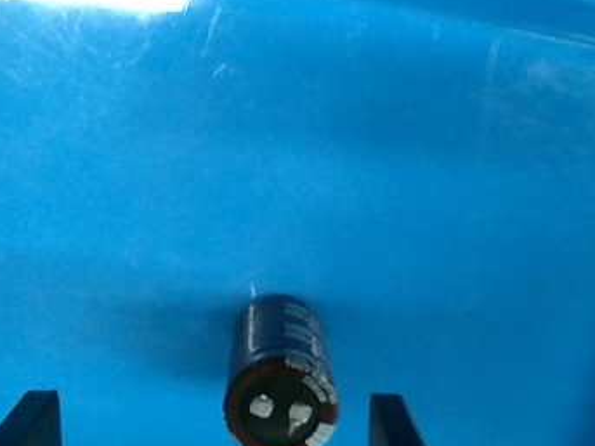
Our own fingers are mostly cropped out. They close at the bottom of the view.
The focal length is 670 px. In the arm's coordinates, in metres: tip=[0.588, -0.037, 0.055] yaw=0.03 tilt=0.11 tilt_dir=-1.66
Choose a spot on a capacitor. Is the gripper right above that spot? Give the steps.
Capacitor: pixel (281, 398)
Spot straight below the gripper: (226, 344)
Offset right in the image ≈ 0.016 m
Offset up in the image ≈ 0.007 m (measured in the arm's xy plane; from this camera angle, the point appears below the landing spot)
Image right, in the arm's axes = (cos(yaw), sin(yaw)) = (cos(0.03), sin(0.03)) = (1.000, 0.030)
Image up, in the arm's axes = (-sin(yaw), cos(yaw)) = (-0.030, 1.000)
Move = offset right * image right + offset up * image up = 0.016 * (1.000, 0.030) + 0.007 * (-0.030, 1.000) = (0.016, 0.007) m
Goal = tip + move = (0.588, -0.037) + (0.016, 0.007) = (0.604, -0.030) m
Length of the move = sqrt(0.016^2 + 0.007^2) = 0.017 m
Lined up (within 0.02 m)? 0.017 < 0.02, so yes
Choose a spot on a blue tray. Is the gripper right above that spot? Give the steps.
Blue tray: pixel (51, 94)
Spot straight below the gripper: (226, 344)
Offset right in the image ≈ -0.051 m
Offset up in the image ≈ 0.083 m
Image right, in the arm's axes = (cos(yaw), sin(yaw)) = (cos(0.03), sin(0.03)) = (1.000, 0.030)
Image up, in the arm's axes = (-sin(yaw), cos(yaw)) = (-0.030, 1.000)
Move = offset right * image right + offset up * image up = -0.051 * (1.000, 0.030) + 0.083 * (-0.030, 1.000) = (-0.053, 0.081) m
Goal = tip + move = (0.588, -0.037) + (-0.053, 0.081) = (0.535, 0.044) m
Length of the move = sqrt((-0.053)^2 + 0.081^2) = 0.097 m
Lined up (within 0.02 m)? 0.097 >= 0.02, so no
